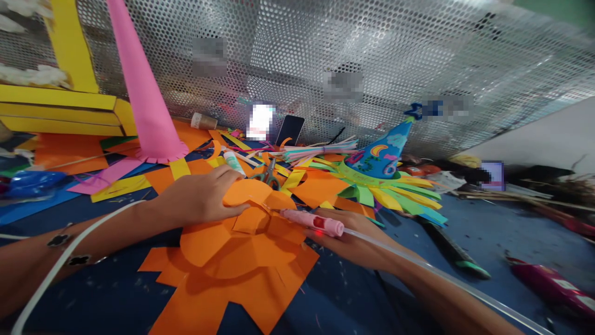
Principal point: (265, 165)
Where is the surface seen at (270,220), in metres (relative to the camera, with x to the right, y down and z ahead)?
(0.010, 0.139, 0.275)

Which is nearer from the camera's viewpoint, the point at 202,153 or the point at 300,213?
the point at 300,213

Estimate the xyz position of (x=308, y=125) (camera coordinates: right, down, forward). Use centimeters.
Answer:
(36.6, -43.9, 121.3)

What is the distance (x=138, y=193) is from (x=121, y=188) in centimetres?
3.6

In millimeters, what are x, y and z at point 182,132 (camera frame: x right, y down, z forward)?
(-264, -136, 462)

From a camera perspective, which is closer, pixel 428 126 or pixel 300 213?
pixel 300 213

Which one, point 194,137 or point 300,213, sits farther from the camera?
point 194,137

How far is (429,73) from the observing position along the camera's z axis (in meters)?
1.088

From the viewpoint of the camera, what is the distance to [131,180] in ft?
0.958

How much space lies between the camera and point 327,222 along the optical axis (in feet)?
0.654

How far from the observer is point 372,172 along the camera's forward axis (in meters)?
0.363

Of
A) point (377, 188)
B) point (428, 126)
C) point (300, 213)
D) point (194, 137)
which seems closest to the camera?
point (300, 213)

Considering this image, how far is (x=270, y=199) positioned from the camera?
0.307 meters

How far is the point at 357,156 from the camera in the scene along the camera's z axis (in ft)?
1.271

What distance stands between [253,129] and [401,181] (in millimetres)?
522

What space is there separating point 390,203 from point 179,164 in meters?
0.491

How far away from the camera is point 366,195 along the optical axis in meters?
0.324

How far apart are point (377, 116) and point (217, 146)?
1.349 meters

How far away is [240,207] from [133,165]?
0.283m

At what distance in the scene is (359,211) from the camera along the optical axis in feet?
1.143

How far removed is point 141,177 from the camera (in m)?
0.301

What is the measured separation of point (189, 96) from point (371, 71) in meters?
1.391

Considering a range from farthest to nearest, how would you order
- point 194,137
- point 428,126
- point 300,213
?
point 428,126 → point 194,137 → point 300,213
